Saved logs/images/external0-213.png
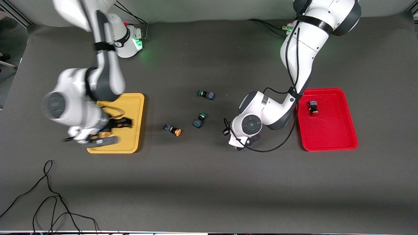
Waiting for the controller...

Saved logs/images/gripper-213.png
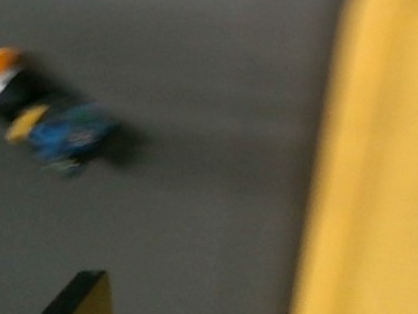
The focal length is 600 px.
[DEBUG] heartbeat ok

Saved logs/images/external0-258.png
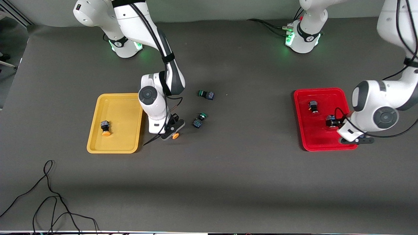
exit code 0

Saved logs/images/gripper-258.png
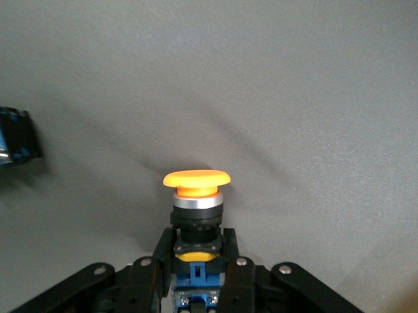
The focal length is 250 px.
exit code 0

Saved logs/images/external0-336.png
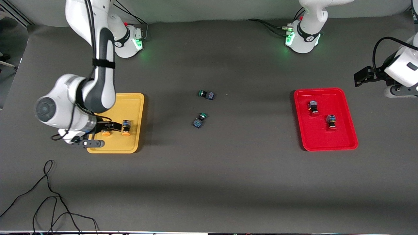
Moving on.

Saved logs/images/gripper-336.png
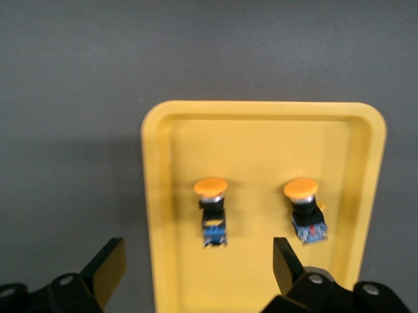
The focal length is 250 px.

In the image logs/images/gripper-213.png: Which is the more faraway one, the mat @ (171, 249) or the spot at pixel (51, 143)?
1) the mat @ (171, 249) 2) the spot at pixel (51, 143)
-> 1
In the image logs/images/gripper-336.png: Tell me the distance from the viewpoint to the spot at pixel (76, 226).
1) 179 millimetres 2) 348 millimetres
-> 2
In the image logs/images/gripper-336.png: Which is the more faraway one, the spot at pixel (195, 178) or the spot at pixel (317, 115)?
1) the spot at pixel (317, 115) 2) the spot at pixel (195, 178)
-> 2
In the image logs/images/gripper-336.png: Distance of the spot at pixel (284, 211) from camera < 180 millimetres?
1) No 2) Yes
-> 1
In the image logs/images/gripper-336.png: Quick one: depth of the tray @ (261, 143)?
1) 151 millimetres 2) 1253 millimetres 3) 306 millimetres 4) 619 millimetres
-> 3
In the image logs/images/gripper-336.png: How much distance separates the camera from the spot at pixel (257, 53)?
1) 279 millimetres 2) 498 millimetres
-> 1
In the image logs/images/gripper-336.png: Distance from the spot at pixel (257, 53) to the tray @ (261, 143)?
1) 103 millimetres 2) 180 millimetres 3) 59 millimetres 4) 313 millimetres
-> 1
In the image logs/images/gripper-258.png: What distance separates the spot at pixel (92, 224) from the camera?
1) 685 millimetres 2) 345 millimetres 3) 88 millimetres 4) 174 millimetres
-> 4
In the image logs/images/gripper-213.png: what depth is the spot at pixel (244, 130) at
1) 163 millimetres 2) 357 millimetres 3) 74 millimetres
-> 2
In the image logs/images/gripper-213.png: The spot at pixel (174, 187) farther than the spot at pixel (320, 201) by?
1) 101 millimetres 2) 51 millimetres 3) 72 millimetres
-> 2
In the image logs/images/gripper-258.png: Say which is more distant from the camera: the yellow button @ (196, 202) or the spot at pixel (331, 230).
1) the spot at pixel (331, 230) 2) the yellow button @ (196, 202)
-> 1
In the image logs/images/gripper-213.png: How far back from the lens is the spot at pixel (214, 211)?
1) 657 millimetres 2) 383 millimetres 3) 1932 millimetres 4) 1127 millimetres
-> 2
